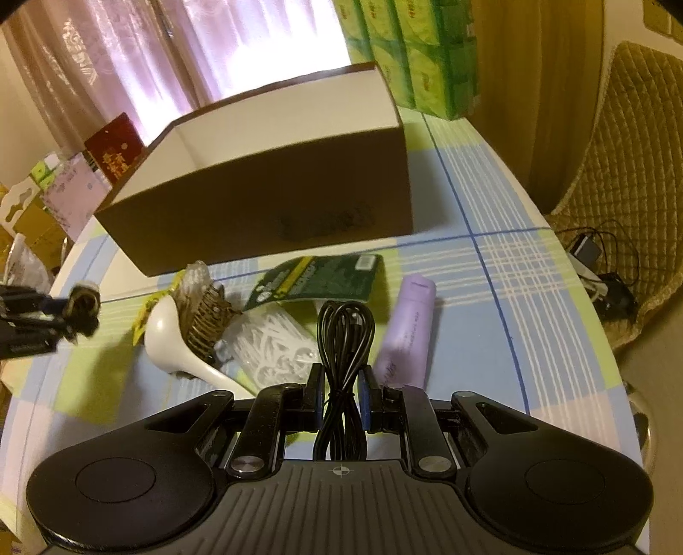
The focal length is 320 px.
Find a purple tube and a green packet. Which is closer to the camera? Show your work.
Purple tube: at (399, 365), depth ≈ 21.7 cm
Green packet: at (345, 276), depth ≈ 26.7 cm
Comparison: 21.7 < 26.7
Closer: purple tube
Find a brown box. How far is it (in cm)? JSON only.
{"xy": [302, 162], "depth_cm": 24.6}
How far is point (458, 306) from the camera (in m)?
0.25
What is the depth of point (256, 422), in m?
0.07
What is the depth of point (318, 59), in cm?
113.2
